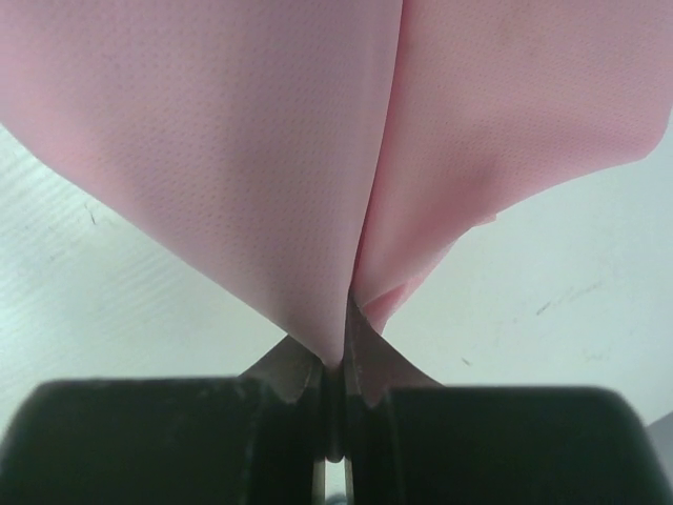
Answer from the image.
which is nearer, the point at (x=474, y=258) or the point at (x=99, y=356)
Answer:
point at (x=99, y=356)
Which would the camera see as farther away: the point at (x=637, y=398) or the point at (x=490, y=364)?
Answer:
point at (x=637, y=398)
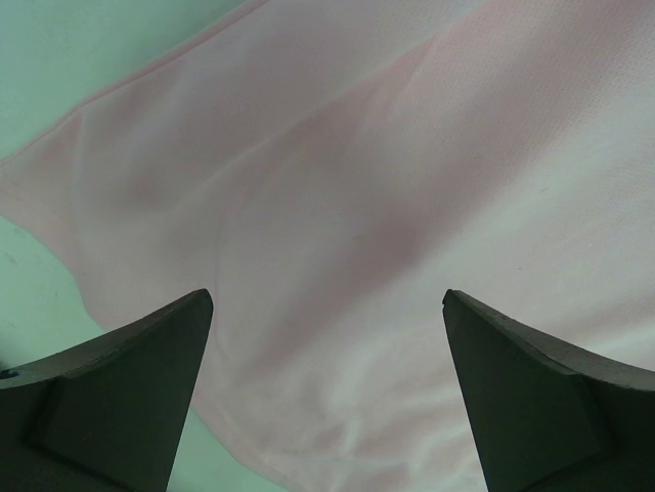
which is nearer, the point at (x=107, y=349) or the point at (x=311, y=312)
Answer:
point at (x=107, y=349)
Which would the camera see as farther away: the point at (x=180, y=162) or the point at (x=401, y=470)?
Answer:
point at (x=401, y=470)
